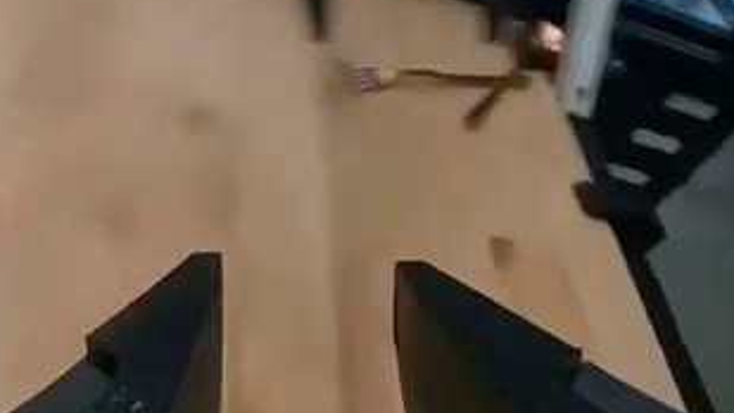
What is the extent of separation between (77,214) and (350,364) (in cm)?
13.4

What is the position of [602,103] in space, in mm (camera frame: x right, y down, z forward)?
(196, -89, 687)

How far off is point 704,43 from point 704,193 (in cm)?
161.6

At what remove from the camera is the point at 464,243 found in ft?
1.381

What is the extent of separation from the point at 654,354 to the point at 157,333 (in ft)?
1.279

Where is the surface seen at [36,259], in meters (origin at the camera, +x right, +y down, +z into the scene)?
(-0.134, 0.022, 0.298)

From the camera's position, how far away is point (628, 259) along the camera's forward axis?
47.0 cm

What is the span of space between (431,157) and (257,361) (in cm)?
19.0

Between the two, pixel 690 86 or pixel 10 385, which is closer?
pixel 10 385

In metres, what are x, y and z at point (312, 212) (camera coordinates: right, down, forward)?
(-0.029, 0.003, 0.386)

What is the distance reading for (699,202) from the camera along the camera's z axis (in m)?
2.136

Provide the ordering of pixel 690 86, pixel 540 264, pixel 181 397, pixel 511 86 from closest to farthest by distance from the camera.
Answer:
pixel 181 397
pixel 540 264
pixel 511 86
pixel 690 86

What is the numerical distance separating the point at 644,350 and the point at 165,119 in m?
0.274

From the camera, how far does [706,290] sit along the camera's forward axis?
1.882 m

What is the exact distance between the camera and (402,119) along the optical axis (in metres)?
0.471

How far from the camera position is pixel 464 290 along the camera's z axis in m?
0.097

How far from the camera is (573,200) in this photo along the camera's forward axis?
1.610 feet

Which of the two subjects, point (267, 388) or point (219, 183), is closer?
point (267, 388)

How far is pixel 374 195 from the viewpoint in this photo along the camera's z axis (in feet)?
1.360

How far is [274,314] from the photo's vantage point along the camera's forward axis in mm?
334

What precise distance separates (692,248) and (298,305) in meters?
1.822

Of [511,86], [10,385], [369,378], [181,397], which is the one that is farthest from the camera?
[511,86]
